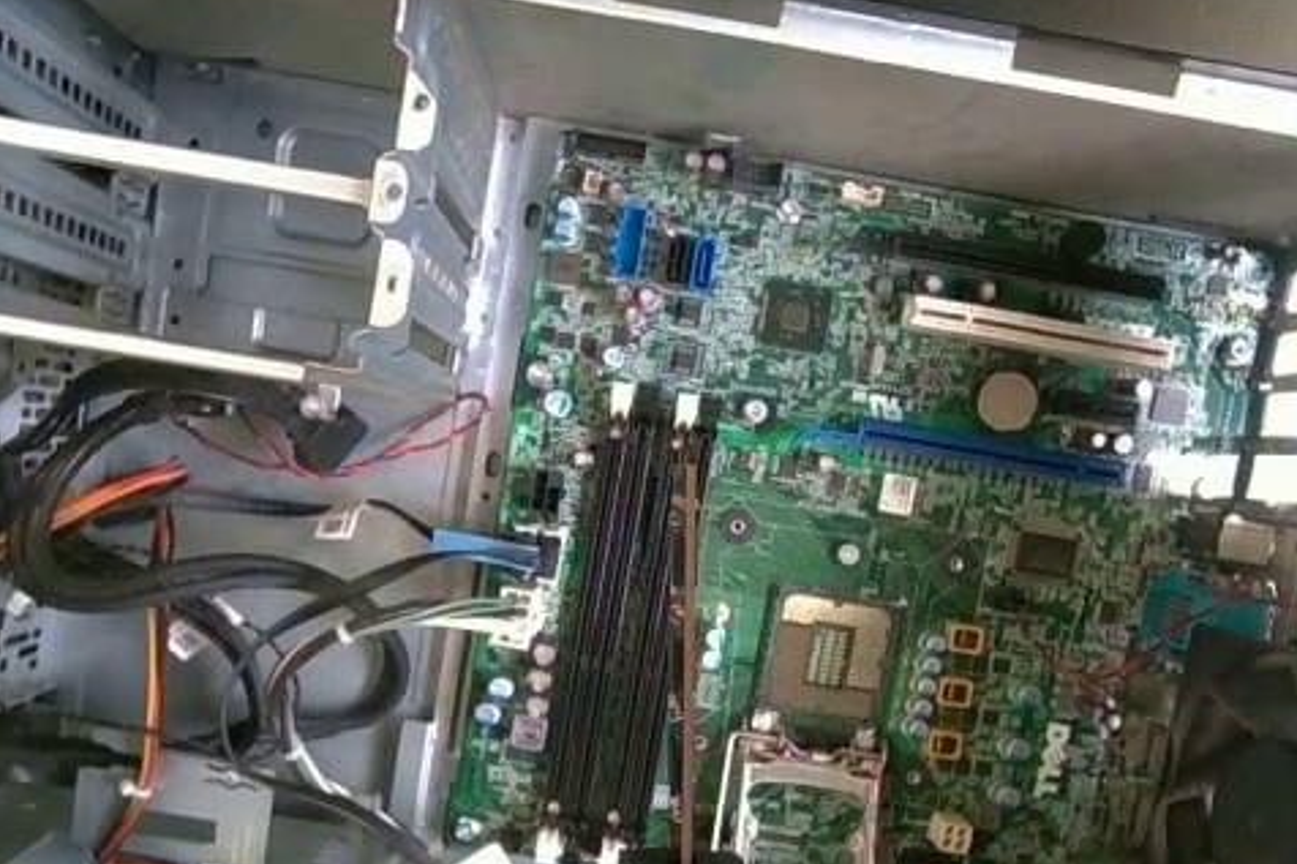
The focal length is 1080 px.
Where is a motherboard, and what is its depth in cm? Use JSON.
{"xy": [848, 426], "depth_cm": 35.7}
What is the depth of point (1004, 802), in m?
0.367
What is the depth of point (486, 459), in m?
0.365
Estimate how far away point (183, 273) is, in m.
0.363
